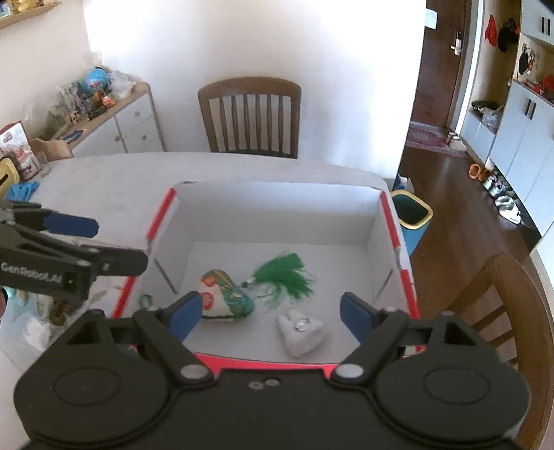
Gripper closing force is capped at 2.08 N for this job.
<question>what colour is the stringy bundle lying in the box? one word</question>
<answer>Green</answer>
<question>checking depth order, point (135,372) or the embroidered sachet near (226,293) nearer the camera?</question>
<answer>point (135,372)</answer>
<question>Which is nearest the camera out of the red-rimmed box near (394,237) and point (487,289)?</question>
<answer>the red-rimmed box near (394,237)</answer>
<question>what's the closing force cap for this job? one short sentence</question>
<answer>The closing force cap is 2.08 N.</answer>
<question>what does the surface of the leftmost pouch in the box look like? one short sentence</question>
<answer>It has a multicoloured pattern.</answer>
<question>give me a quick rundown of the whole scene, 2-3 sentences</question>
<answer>A black gripper is held over an open box on a white table, with a few small soft items inside the box. Wooden chairs stand around the table and there's clutter at the left edge. Behind it are a white wall, a bin, and a hallway with shoes on the floor by a door.</answer>
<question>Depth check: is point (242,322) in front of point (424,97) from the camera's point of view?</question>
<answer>yes</answer>
